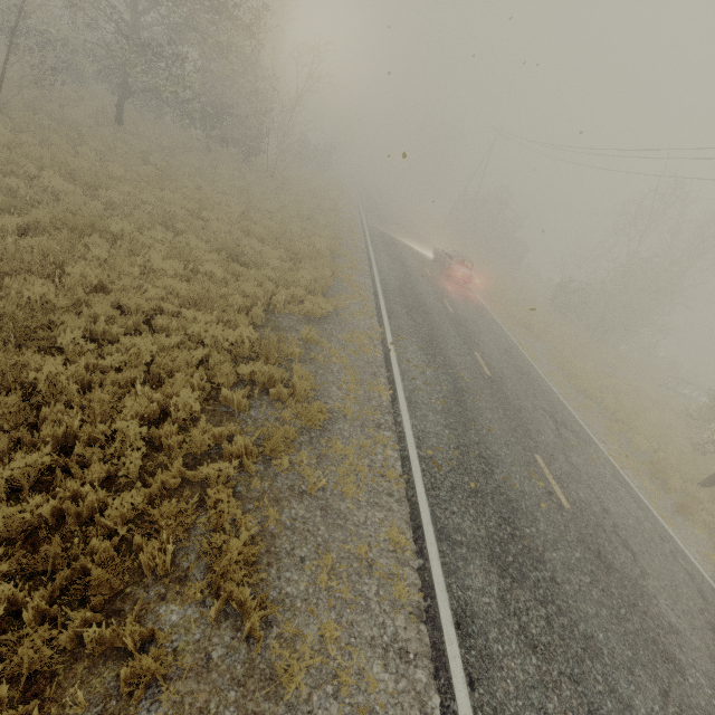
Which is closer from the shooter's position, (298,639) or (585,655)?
(298,639)

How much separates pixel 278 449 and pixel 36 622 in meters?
3.06

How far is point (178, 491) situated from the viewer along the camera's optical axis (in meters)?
4.89

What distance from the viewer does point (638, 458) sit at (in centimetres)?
1221

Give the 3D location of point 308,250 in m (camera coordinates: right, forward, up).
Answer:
(-1.94, 14.27, 4.26)

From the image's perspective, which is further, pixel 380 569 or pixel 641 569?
pixel 641 569

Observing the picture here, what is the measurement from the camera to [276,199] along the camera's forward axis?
20750 mm

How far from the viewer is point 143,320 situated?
7449 millimetres

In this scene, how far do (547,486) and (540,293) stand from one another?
1159 inches

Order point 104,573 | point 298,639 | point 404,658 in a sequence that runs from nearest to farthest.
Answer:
point 104,573 → point 298,639 → point 404,658

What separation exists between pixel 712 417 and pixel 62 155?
1144 inches

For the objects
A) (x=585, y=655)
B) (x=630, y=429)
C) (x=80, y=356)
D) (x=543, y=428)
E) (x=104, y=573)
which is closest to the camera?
(x=104, y=573)

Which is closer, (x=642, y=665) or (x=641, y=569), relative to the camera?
(x=642, y=665)

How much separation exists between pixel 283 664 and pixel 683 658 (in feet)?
21.3

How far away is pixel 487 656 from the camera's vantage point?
4512 millimetres

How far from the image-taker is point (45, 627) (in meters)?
3.15

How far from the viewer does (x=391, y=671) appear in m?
4.10

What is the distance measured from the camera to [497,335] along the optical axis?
644 inches

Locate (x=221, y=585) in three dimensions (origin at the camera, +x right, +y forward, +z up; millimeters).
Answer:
(-1488, 3918, -2504)

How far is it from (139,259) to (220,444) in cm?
570

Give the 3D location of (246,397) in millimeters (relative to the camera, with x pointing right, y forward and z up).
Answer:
(-2115, 6801, -754)

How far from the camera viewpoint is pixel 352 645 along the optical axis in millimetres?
4164

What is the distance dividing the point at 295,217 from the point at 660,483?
17.7 meters
